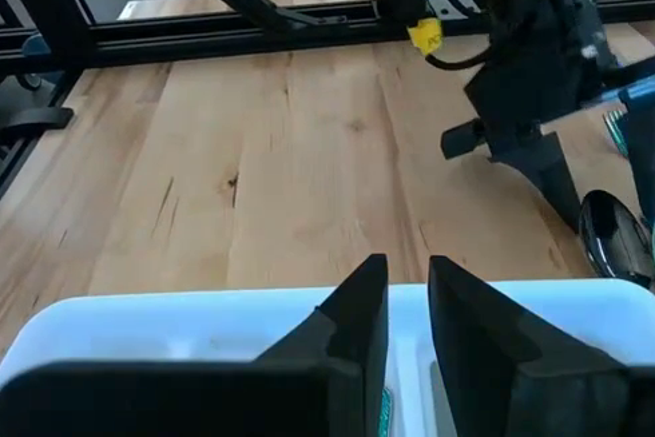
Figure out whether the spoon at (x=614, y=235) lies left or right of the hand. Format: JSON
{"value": "right"}

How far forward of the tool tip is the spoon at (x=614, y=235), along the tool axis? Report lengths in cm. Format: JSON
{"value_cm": 14.6}

